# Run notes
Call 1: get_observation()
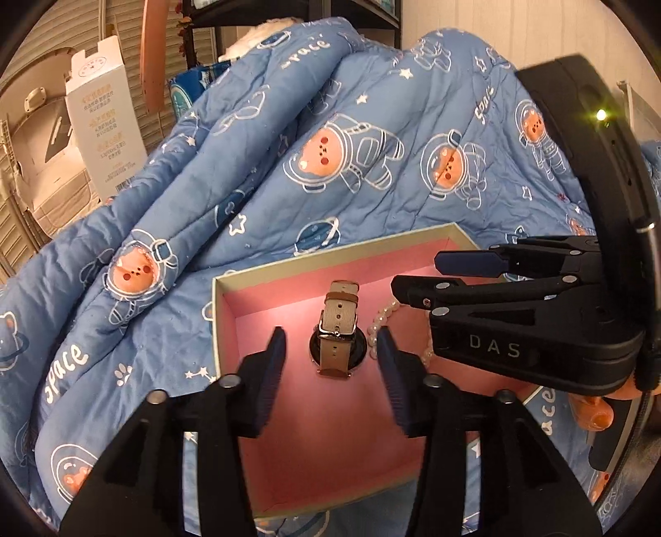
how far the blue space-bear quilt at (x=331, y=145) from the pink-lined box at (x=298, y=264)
The vector from the blue space-bear quilt at (x=331, y=145) to the pink-lined box at (x=298, y=264) has a length of 11.5 centimeters.

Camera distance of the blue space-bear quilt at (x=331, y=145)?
The blue space-bear quilt at (x=331, y=145) lies at roughly 20.8 centimeters from the camera.

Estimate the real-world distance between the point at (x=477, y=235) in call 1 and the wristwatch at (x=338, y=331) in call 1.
In the real scene, the point at (x=477, y=235) in call 1 and the wristwatch at (x=338, y=331) in call 1 are separated by 22.6 centimeters, point to point.

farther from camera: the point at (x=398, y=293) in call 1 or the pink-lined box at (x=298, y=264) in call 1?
As for the point at (x=398, y=293) in call 1 and the pink-lined box at (x=298, y=264) in call 1, the farther away is the pink-lined box at (x=298, y=264) in call 1.

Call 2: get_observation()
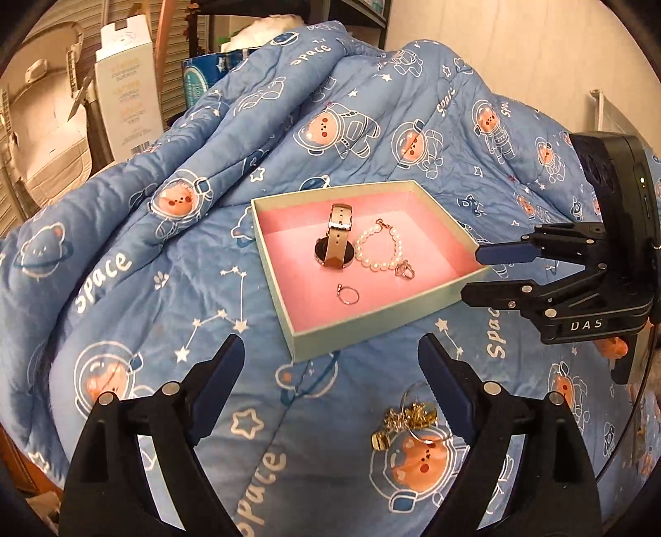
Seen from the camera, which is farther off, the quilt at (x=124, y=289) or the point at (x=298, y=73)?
Between the quilt at (x=124, y=289) and the point at (x=298, y=73), the more distant from the lens is the point at (x=298, y=73).

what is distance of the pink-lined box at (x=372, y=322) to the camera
From where the picture was taken, the pink-lined box at (x=372, y=322) is about 17.3 centimeters away.

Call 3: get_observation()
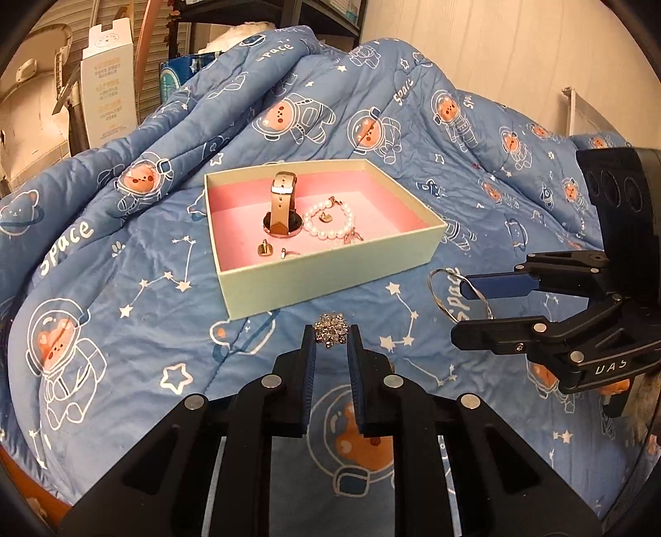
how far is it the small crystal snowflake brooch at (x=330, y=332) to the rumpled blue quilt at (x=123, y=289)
The vector from the small crystal snowflake brooch at (x=330, y=332) to the rumpled blue quilt at (x=123, y=289) has a length of 17.3 centimeters.

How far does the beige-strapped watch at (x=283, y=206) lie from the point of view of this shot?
The beige-strapped watch at (x=283, y=206) lies at roughly 21.4 centimeters from the camera.

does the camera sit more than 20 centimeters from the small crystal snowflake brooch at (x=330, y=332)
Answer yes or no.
No

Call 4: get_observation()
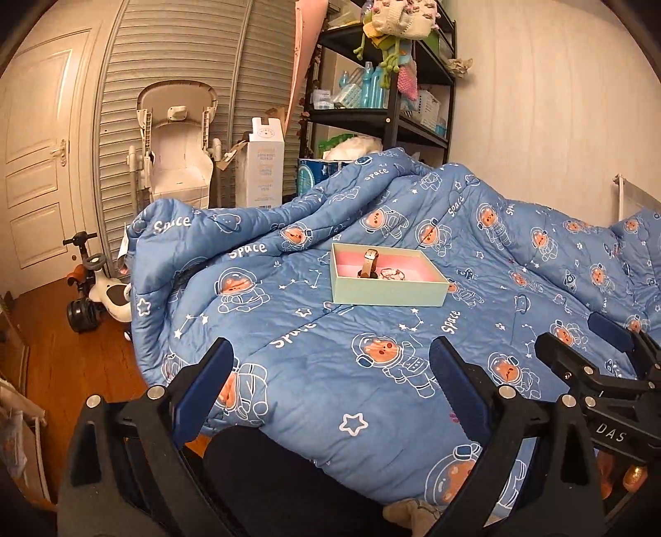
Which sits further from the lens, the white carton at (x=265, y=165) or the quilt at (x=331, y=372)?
Of the quilt at (x=331, y=372) and the white carton at (x=265, y=165), the one sitting further away is the white carton.

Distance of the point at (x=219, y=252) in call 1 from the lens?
The depth of the point at (x=219, y=252) in call 1 is 22.2 centimeters.

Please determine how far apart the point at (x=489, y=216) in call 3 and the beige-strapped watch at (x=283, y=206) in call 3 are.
Straight-line distance, the point at (x=489, y=216) in call 3 to the beige-strapped watch at (x=283, y=206) in call 3: 33.1 centimeters.

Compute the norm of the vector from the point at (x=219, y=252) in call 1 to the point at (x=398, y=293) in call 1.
A string stretched from the point at (x=219, y=252) in call 1 to the point at (x=398, y=293) in call 1 would measure 16.5 centimeters.

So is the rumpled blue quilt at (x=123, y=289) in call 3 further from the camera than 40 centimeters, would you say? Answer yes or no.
No

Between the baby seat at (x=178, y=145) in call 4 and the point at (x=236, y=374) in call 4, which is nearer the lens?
The nearer to the camera, of the point at (x=236, y=374) in call 4 and the baby seat at (x=178, y=145) in call 4, is the point at (x=236, y=374) in call 4.

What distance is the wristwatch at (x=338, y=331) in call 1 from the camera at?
From the lens, the wristwatch at (x=338, y=331) in call 1 is about 12.5 centimeters away.

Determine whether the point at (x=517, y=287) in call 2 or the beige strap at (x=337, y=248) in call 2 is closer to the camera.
From the camera's viewpoint, the closer of the point at (x=517, y=287) in call 2 and the beige strap at (x=337, y=248) in call 2 is the point at (x=517, y=287) in call 2.

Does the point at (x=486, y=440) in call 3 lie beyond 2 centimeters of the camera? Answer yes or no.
Yes

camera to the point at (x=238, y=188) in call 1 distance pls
Along the camera's viewing axis, the point at (x=238, y=188) in call 1 is 21.2 centimeters out.

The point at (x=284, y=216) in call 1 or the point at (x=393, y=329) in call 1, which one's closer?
Of the point at (x=393, y=329) in call 1 and the point at (x=284, y=216) in call 1, the shallower in depth is the point at (x=393, y=329) in call 1.

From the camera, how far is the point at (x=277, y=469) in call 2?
The depth of the point at (x=277, y=469) in call 2 is 12.1 centimeters.

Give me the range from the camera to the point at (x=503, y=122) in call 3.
The z-distance from the camera to the point at (x=503, y=122) in call 3 is 41.5 centimeters.

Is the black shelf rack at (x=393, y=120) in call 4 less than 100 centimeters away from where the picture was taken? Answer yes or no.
Yes

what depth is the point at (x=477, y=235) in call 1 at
The camera is separated from the point at (x=477, y=235) in call 1 by 25.9 centimeters.

